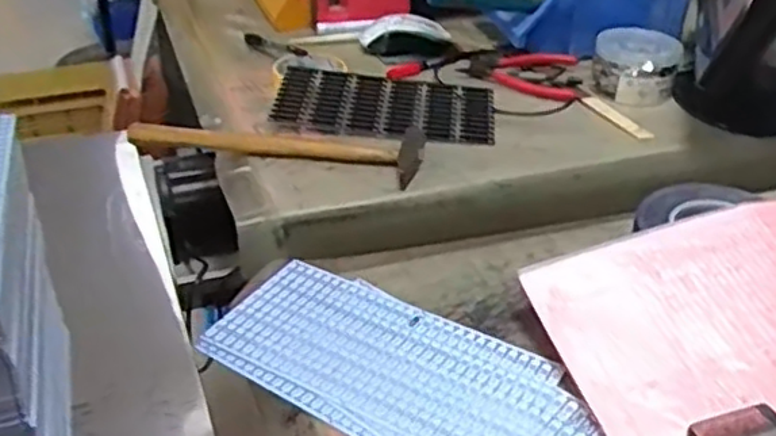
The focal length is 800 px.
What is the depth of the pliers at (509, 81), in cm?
97.3
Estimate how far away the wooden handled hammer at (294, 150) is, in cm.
82.7
